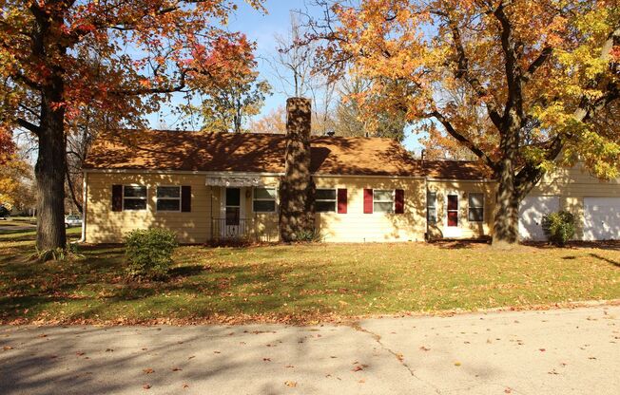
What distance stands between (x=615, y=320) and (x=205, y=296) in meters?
6.96

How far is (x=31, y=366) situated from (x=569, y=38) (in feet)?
59.9

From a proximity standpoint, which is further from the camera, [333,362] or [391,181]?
[391,181]

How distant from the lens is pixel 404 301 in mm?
8992

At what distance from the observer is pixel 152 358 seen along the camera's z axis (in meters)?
5.70

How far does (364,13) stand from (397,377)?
13129 millimetres

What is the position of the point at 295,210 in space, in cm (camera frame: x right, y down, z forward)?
(-59, 51, 1953)

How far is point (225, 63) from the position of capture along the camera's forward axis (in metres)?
15.9

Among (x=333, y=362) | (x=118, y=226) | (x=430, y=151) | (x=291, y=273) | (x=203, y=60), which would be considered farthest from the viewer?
(x=430, y=151)

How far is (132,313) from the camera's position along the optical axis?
315 inches

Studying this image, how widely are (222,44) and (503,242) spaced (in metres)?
11.6

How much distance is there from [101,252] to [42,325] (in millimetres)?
8680

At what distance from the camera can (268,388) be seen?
4.73 m

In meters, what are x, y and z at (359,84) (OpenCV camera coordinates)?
(3.49, -7.93, 34.00)

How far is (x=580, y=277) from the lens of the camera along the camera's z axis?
37.4 ft

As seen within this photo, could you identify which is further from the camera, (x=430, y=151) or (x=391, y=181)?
(x=430, y=151)

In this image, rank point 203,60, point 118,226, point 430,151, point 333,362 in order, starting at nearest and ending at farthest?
point 333,362 → point 203,60 → point 118,226 → point 430,151

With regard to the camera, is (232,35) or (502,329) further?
(232,35)

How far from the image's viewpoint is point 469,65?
1783 cm

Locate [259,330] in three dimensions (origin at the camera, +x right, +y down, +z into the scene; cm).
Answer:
(-74, 194, 708)

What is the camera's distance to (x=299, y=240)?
19297mm

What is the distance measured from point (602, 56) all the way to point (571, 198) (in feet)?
32.6

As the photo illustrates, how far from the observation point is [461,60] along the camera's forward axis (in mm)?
16797
